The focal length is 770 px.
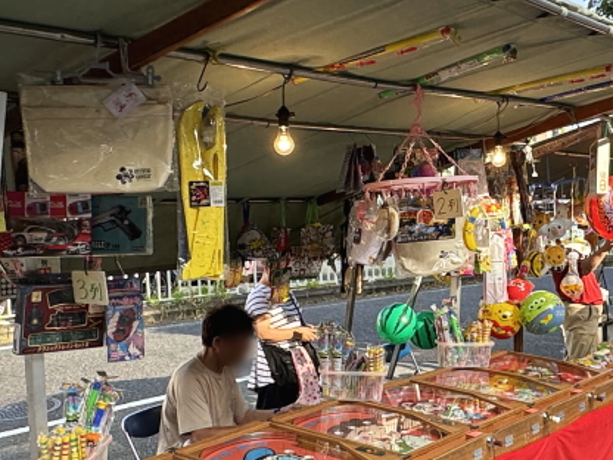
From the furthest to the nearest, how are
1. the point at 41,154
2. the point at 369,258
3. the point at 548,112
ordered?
the point at 548,112, the point at 369,258, the point at 41,154

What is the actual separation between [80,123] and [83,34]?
320 mm

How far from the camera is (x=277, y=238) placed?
543 cm

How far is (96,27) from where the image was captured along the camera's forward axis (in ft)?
9.31

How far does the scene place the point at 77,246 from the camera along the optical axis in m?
3.26

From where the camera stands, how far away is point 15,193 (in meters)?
3.14

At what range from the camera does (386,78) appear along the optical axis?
404 cm

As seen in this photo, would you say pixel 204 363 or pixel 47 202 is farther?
pixel 204 363

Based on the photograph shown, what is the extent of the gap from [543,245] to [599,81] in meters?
1.46

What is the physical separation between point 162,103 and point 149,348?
829cm

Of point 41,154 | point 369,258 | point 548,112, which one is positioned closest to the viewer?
point 41,154

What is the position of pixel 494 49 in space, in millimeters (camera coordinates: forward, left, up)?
(3695, -928, 892)

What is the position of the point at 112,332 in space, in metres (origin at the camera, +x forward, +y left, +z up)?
(3.56, 0.86, -0.46)

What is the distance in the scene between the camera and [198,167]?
3.09 m

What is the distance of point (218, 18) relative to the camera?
104 inches

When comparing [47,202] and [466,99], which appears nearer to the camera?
[47,202]

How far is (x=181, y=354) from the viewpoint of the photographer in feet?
34.0

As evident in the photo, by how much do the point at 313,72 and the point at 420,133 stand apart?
1.04 m

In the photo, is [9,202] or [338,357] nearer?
[9,202]

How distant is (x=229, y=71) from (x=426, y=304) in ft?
35.9

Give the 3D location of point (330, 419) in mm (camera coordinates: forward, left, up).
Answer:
(3580, -118, -873)

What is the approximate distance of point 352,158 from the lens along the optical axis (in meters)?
4.74

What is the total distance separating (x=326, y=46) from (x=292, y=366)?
204cm
